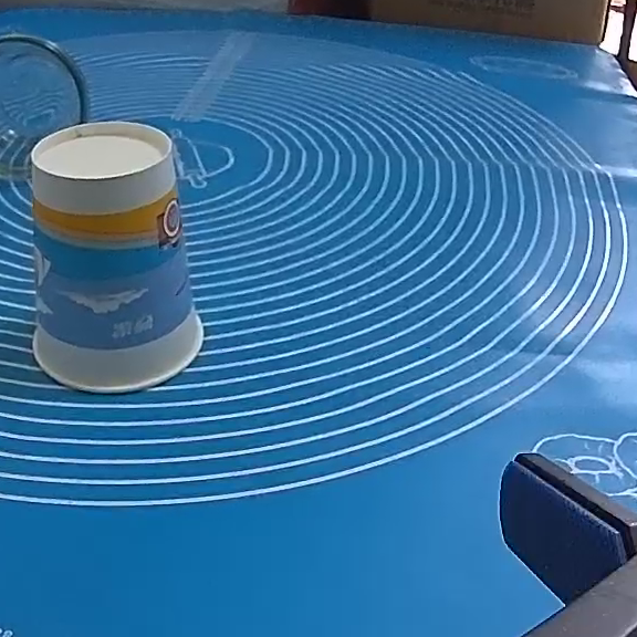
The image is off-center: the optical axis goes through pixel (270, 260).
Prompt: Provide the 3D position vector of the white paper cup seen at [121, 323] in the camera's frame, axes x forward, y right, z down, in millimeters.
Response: (294, -47, 20)

